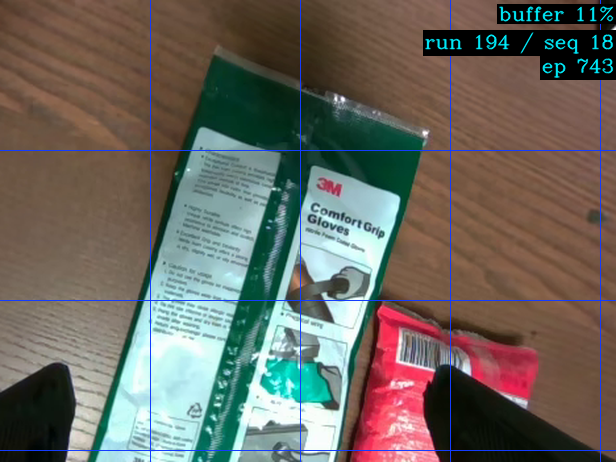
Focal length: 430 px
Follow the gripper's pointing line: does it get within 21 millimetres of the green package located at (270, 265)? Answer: No.
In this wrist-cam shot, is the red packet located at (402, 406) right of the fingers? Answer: Yes.
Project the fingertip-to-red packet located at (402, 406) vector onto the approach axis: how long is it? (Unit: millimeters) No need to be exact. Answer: 102
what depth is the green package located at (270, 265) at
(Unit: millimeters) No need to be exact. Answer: 241
